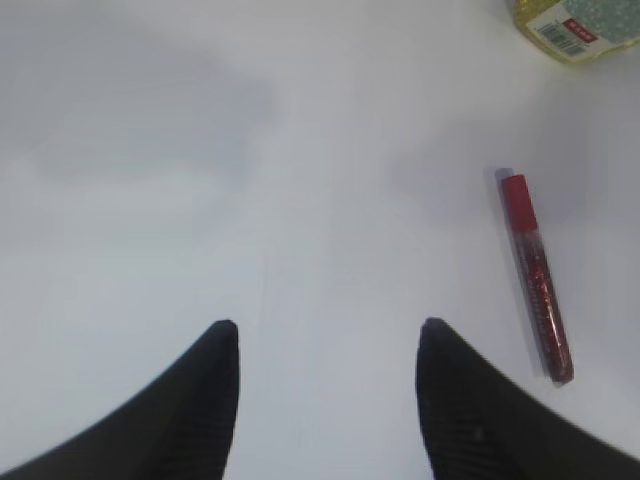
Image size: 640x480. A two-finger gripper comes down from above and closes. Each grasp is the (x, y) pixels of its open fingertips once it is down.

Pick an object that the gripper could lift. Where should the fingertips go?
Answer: [[504, 287], [559, 269]]

